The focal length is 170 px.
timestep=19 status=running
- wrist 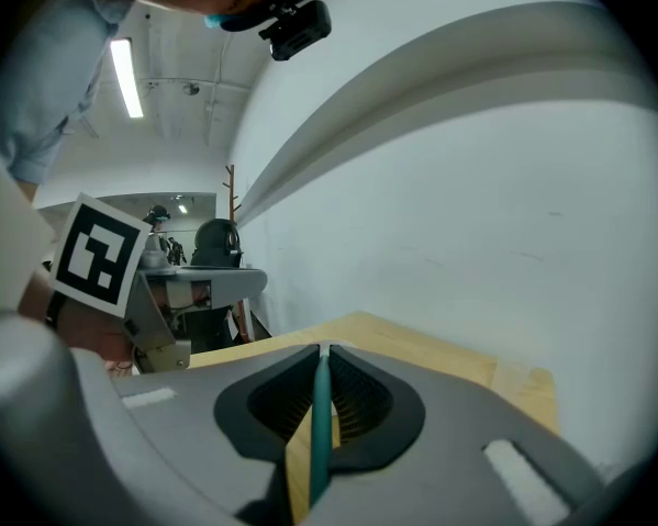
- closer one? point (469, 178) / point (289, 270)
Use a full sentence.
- Checking point (469, 178) against point (289, 270), the one with less depth is point (469, 178).
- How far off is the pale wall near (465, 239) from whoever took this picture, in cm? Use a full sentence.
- The range from the camera to the pale wall near (465, 239) is 32.3 centimeters.
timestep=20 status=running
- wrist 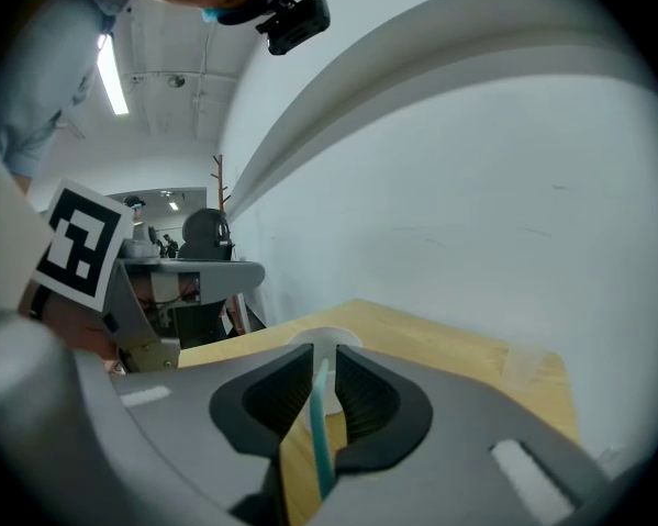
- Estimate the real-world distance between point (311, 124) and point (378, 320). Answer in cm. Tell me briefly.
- The straight-line distance between point (311, 124) and point (378, 320) is 78.5 centimeters.
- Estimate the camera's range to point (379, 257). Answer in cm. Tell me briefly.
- The depth of point (379, 257) is 48.7 centimeters.
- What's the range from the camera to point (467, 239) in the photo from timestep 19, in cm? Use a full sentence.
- Looking through the camera, point (467, 239) in the photo from timestep 19 is about 31.8 centimeters away.
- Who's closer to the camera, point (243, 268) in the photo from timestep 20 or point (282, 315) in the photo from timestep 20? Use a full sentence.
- Checking point (243, 268) in the photo from timestep 20 against point (282, 315) in the photo from timestep 20, the one with less depth is point (243, 268) in the photo from timestep 20.
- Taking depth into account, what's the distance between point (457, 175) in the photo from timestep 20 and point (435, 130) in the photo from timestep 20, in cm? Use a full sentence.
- Measured point to point, point (457, 175) in the photo from timestep 20 and point (435, 130) in the photo from timestep 20 are 12.5 centimeters apart.
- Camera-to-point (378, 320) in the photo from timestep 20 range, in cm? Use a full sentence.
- Seen from the camera, point (378, 320) in the photo from timestep 20 lies at a depth of 42.1 centimeters.
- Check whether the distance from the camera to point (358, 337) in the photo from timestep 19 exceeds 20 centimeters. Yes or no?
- Yes.
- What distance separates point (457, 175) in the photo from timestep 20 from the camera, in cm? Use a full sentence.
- Point (457, 175) in the photo from timestep 20 is at a depth of 28.9 centimeters.
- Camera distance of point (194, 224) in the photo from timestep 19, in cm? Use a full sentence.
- From the look of it, point (194, 224) in the photo from timestep 19 is 524.9 centimeters from the camera.
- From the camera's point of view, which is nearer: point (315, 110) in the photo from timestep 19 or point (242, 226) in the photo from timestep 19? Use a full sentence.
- Between point (315, 110) in the photo from timestep 19 and point (242, 226) in the photo from timestep 19, the one closer to the camera is point (315, 110) in the photo from timestep 19.
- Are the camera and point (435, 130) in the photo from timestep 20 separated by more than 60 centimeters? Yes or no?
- No.
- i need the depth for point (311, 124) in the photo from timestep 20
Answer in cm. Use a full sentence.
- In camera coordinates, point (311, 124) in the photo from timestep 20 has a depth of 58.3 centimeters.
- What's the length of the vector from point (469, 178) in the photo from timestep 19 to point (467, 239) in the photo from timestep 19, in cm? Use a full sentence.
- distance from point (469, 178) in the photo from timestep 19 to point (467, 239) in the photo from timestep 19 is roughly 14.3 centimeters
